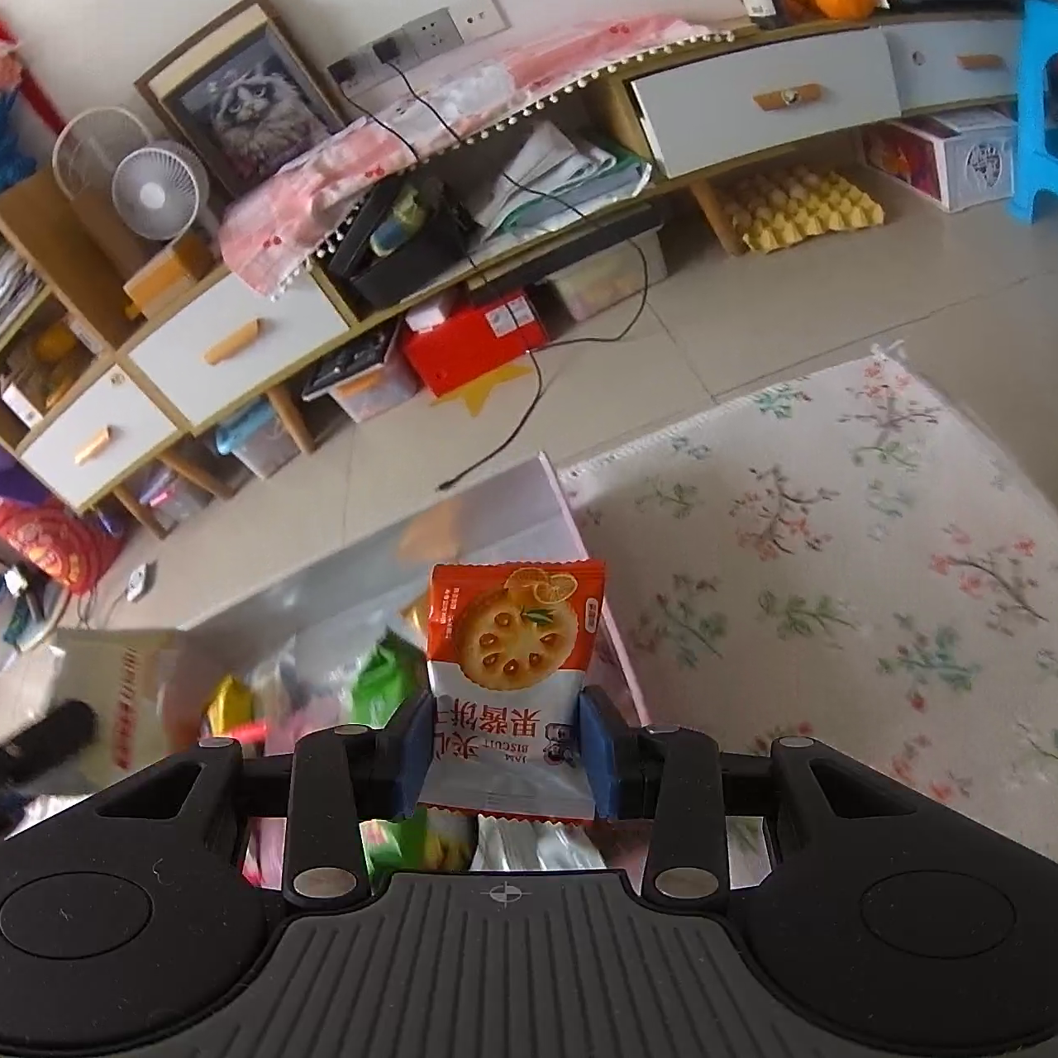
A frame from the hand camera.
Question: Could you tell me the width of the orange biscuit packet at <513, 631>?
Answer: 30mm.

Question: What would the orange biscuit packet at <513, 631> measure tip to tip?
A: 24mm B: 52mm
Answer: B

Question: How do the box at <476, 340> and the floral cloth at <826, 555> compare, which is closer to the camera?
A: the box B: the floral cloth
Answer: B

